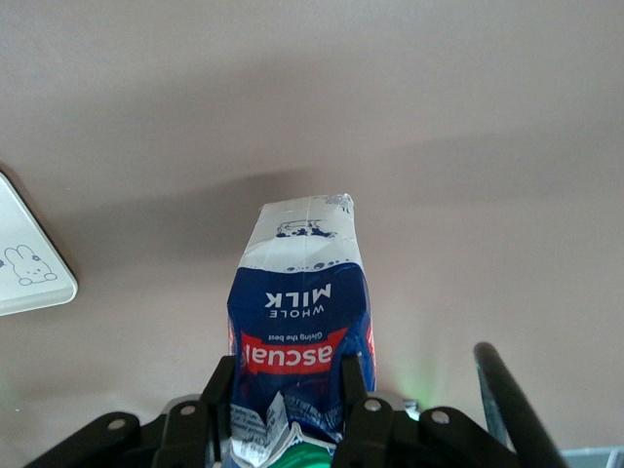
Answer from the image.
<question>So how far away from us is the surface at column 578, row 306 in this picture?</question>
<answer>55.5 cm.</answer>
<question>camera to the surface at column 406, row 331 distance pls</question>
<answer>58.5 cm.</answer>
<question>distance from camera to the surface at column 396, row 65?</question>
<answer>39.2 cm.</answer>
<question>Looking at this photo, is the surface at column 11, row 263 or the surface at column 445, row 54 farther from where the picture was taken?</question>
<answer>The surface at column 11, row 263.</answer>
